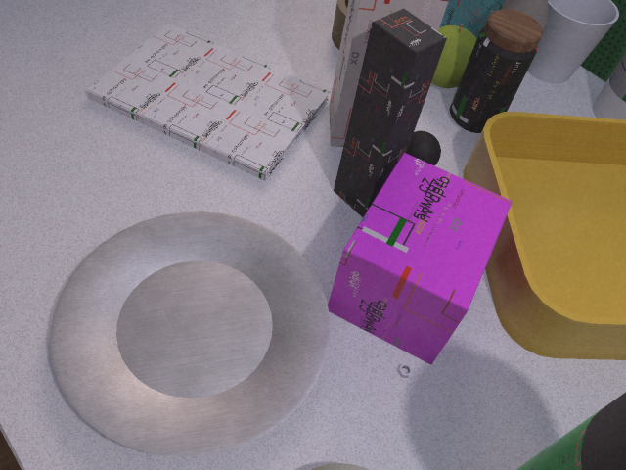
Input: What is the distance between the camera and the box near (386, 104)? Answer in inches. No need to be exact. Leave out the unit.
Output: 18
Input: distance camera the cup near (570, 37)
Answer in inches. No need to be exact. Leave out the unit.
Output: 27
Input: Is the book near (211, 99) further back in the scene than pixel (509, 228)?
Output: yes
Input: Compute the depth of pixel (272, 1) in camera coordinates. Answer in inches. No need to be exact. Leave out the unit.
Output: 30
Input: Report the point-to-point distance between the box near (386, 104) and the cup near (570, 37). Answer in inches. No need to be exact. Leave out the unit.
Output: 14
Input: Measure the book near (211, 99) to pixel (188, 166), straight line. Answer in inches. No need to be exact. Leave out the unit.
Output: 4
